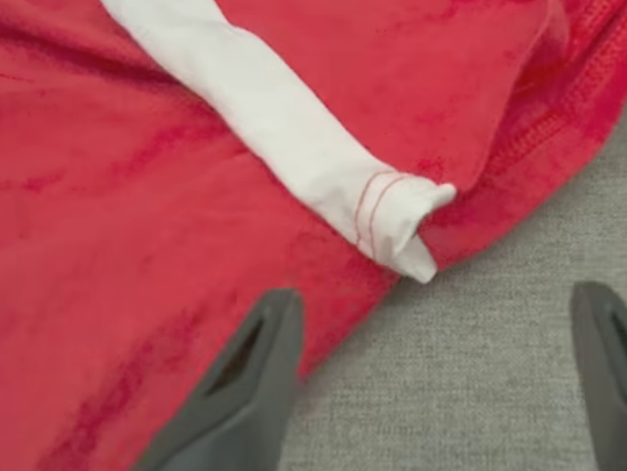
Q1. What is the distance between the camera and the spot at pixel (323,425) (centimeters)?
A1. 15.6 centimeters

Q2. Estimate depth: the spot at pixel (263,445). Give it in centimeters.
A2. 8.7 centimeters

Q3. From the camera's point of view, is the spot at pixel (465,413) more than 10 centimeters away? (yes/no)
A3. Yes

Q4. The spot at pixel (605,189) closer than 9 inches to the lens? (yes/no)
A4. Yes

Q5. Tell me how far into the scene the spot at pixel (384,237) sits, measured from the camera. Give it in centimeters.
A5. 14.4 centimeters

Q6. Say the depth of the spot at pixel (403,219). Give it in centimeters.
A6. 14.1 centimeters

